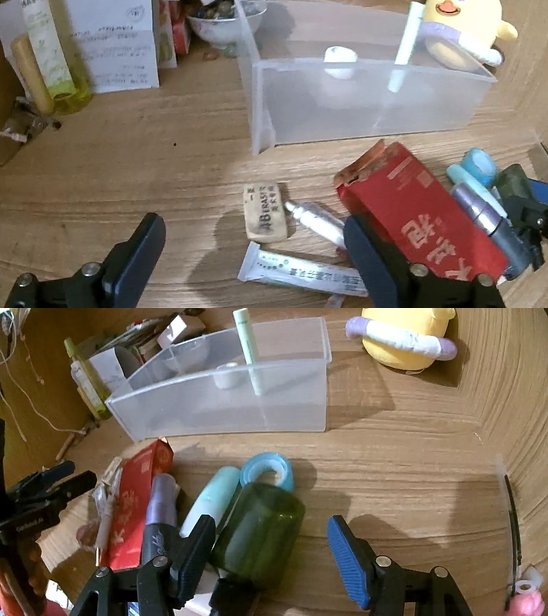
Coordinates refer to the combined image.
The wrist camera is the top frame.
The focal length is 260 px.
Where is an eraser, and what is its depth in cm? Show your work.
Position in the image: (264, 211)
Opposite edges: (244, 216), (284, 210)
Size in pixels = √((284 − 244)² + (216 − 210)²) = 40 px
Actual size ≈ 2.4 cm
Distance = focal length × actual size / size in pixels = 260 × 2.4 / 40 = 15.6 cm
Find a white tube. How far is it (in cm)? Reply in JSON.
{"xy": [305, 272], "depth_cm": 12.3}
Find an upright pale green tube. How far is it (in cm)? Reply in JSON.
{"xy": [406, 44], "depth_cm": 22.0}
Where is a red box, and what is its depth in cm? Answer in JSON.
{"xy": [422, 211], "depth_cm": 13.1}
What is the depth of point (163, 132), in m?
0.217
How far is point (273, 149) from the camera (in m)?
0.205
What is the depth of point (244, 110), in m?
0.237
